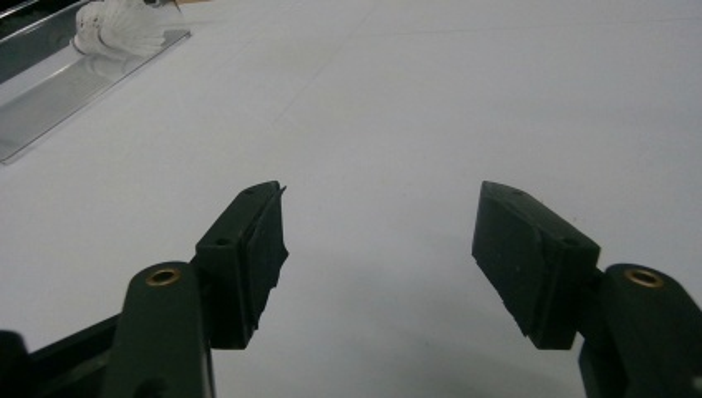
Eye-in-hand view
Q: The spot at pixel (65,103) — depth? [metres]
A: 0.380 m
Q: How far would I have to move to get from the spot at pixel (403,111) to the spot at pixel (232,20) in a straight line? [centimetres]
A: 33.9 cm
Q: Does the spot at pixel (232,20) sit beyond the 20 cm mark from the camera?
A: yes
